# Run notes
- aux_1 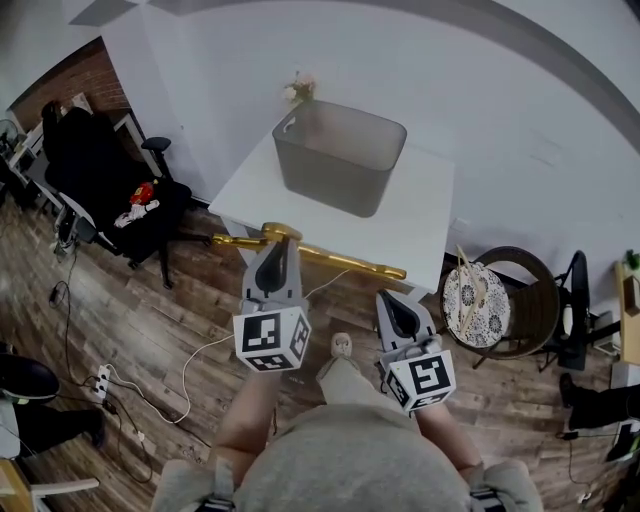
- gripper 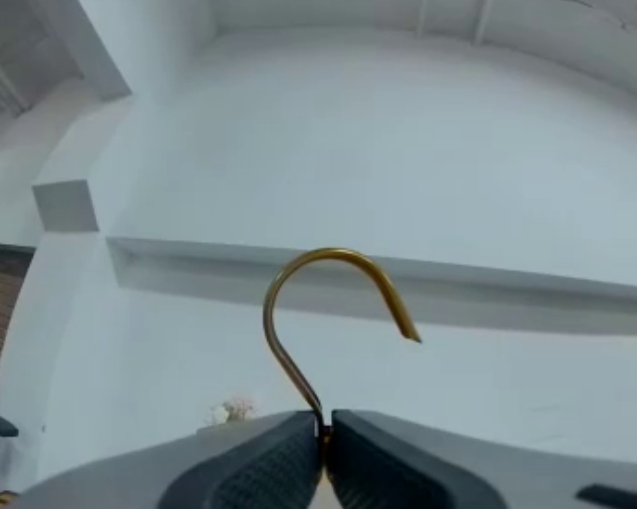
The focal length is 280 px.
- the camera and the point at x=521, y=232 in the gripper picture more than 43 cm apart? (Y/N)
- Y
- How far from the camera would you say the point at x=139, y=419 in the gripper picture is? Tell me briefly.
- It's 79.0 cm away.
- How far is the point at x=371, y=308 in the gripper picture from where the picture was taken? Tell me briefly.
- 90.7 cm from the camera.
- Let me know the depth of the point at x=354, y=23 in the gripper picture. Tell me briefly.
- I'd estimate 151.5 cm.
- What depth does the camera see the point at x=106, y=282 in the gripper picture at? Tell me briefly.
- Roughly 94.9 cm from the viewpoint.
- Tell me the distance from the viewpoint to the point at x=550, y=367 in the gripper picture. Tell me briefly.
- 75.4 cm, roughly.
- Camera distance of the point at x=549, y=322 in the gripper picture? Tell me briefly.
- It's about 81.9 cm away.
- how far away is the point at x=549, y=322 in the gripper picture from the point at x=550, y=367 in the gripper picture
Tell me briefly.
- Straight line: 15.9 cm.
